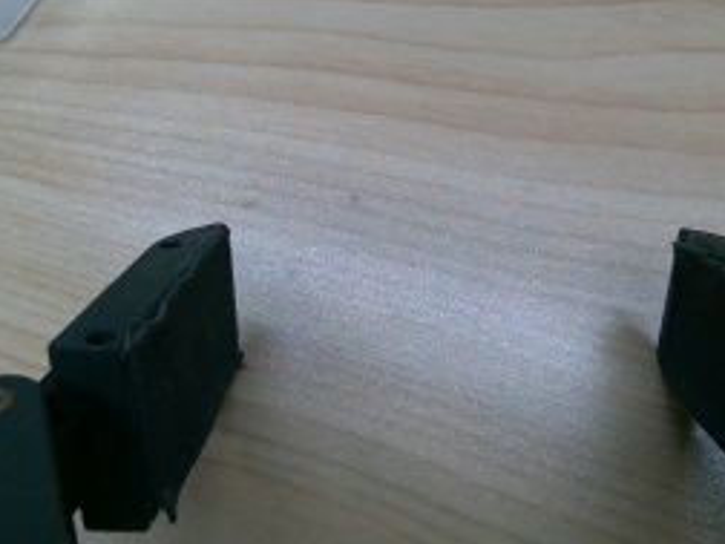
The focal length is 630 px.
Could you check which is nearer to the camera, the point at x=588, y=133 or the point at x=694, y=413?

The point at x=694, y=413.

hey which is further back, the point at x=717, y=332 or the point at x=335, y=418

The point at x=335, y=418.

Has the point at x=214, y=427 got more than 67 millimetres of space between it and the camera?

Yes.

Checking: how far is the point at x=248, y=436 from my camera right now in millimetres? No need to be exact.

101 millimetres.

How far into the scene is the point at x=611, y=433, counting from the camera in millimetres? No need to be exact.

99 millimetres.

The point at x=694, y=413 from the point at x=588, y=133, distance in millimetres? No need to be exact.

60 millimetres.

